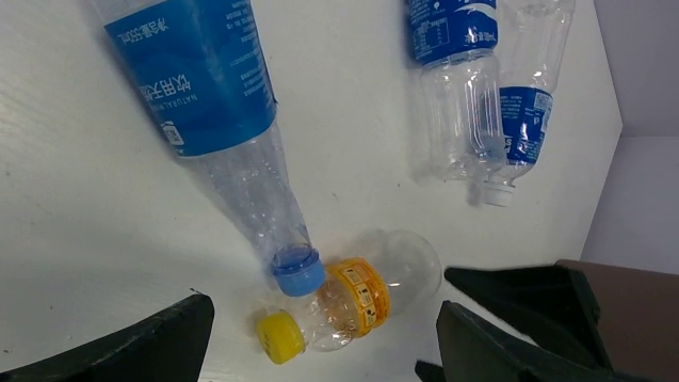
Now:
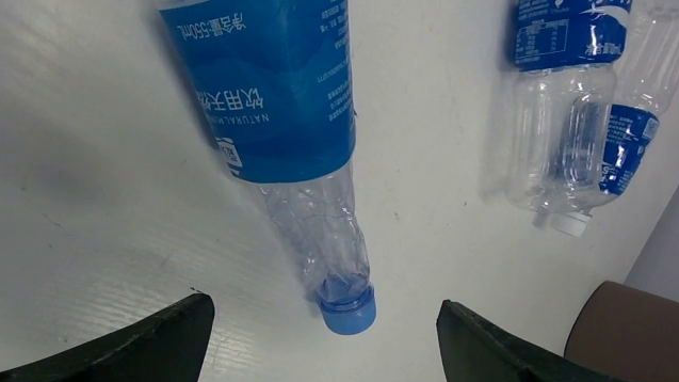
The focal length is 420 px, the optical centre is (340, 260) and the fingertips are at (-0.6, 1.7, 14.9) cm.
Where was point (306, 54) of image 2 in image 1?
[217, 45]
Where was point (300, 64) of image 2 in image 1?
[213, 53]
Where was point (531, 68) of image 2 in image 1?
[428, 61]
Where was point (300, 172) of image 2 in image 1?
[227, 139]
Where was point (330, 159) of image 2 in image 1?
[251, 127]
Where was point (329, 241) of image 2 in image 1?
[269, 208]
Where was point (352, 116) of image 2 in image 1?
[268, 98]
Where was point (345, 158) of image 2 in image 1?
[264, 127]
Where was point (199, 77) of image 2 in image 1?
[140, 73]
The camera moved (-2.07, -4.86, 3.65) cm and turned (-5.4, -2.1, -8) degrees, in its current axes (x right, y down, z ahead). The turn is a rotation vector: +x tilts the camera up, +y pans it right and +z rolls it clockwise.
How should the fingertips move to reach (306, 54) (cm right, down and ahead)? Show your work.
In image 1: (217, 45)
Lens distortion: small
With the camera's turn undone = (217, 45) rotated by (5.4, 2.1, 8) degrees = (262, -20)
Disparity in y = -20 - 54 = -74 px
Pixels from centre = -20 - 260 = -280 px
Depth = (focal length * move down - pixels from centre * move ahead) / disparity = (420 * (-4.86) - (-280) * 3.65) / (-74) = (-2041.2 - (-1022)) / (-74) = -1019.2 / (-74) = 13.8 cm
Right of the camera = (x - centre x) * depth / focal length = (306 - 340) * 13.8 / 420 = -1.1 cm
Down from the camera = (y - centre y) * depth / focal length = (54 - 260) * 13.8 / 420 = -6.8 cm
From the fingertips = (right, down, depth) - fingertips = (-1.1, -6.8, 13.8) - (-0.6, 1.7, 14.9) = (-0.5, -8.5, -1.1) cm
Would closing now pinch that exact spot? no
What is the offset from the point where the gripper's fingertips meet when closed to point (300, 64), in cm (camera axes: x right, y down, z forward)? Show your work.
In image 1: (213, 53)
Lens distortion: small
With the camera's turn undone = (213, 53) rotated by (5.4, 2.1, 8) degrees = (257, -12)
Disparity in y = -12 - 64 = -76 px
Pixels from centre = -12 - 260 = -272 px
Depth = (focal length * move down - pixels from centre * move ahead) / disparity = (420 * (-4.86) - (-272) * 3.65) / (-76) = (-2041.2 - (-992.8)) / (-76) = -1048.4 / (-76) = 13.8 cm
Right of the camera = (x - centre x) * depth / focal length = (300 - 340) * 13.8 / 420 = -1.3 cm
Down from the camera = (y - centre y) * depth / focal length = (64 - 260) * 13.8 / 420 = -6.4 cm
From the fingertips = (right, down, depth) - fingertips = (-1.3, -6.4, 13.8) - (-0.6, 1.7, 14.9) = (-0.7, -8.1, -1.1) cm
Would closing now pinch that exact spot? no
